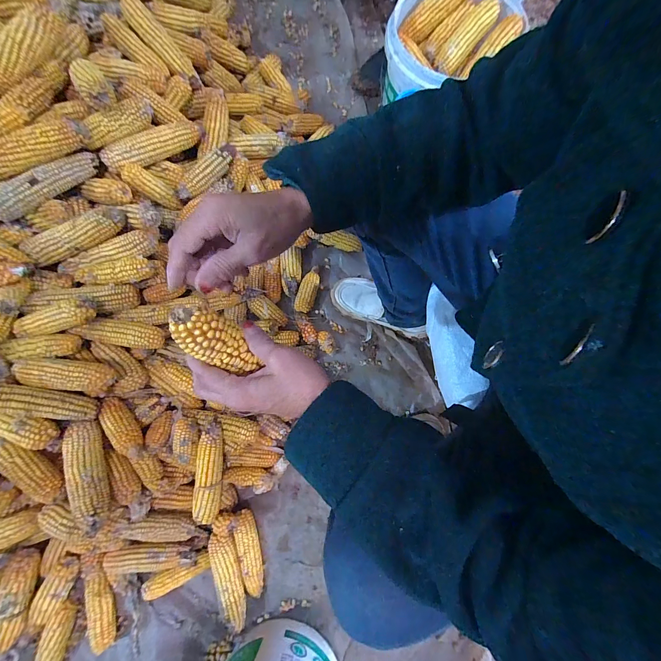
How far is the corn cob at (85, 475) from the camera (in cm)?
51.8
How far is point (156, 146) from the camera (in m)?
0.588
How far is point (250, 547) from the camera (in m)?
0.603
